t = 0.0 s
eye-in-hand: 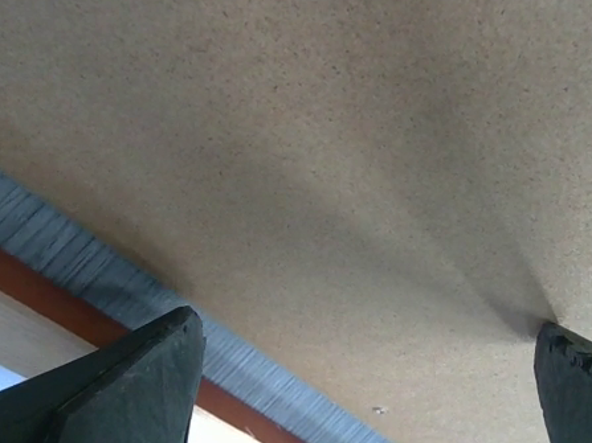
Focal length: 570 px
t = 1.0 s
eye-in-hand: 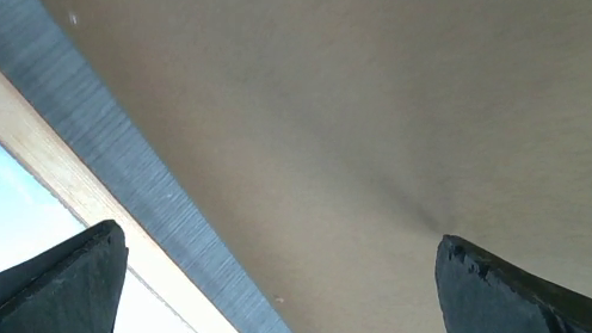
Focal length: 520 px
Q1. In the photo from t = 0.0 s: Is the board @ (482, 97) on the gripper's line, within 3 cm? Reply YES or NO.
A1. NO

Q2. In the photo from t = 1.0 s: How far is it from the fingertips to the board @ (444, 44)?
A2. 7.3 cm

